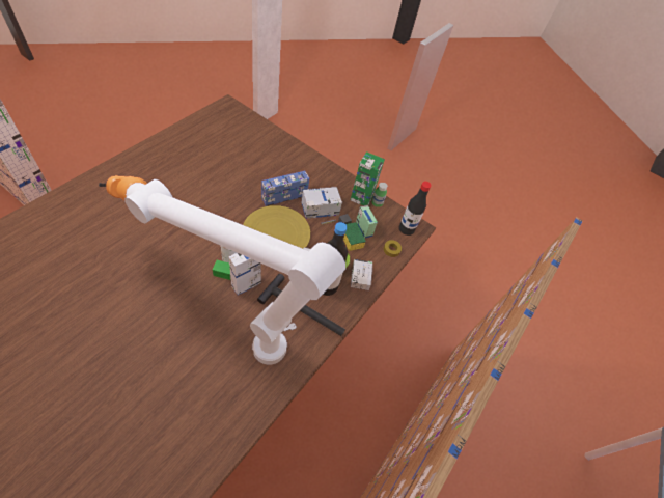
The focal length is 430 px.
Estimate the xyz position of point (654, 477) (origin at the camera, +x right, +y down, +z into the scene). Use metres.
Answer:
(1.335, 0.948, 1.780)

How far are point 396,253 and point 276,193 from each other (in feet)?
1.534

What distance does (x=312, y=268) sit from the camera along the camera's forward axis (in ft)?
2.439

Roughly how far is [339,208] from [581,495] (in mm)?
1487

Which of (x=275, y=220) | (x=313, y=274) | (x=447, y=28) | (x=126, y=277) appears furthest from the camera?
(x=447, y=28)

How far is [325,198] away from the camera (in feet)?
4.928

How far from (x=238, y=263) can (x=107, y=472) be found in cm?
58.0

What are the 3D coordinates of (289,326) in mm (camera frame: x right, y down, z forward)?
(-125, 229, 1274)

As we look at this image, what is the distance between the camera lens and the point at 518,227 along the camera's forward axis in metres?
2.515

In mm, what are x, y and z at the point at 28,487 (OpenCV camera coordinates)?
(-680, 534, 963)

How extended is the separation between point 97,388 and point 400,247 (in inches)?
39.14

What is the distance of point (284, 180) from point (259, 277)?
379 mm

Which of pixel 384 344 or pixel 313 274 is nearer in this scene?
pixel 313 274

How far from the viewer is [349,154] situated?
2687 mm

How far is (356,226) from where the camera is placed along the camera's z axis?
148.6 centimetres

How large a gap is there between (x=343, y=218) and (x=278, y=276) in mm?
331

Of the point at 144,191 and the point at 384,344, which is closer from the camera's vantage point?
the point at 144,191

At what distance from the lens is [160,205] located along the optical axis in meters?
0.948

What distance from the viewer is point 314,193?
4.953ft

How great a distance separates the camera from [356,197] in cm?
158.4

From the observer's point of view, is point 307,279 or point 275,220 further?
point 275,220

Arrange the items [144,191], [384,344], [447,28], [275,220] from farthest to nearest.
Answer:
[447,28] → [384,344] → [275,220] → [144,191]

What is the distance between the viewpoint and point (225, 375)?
3.831ft
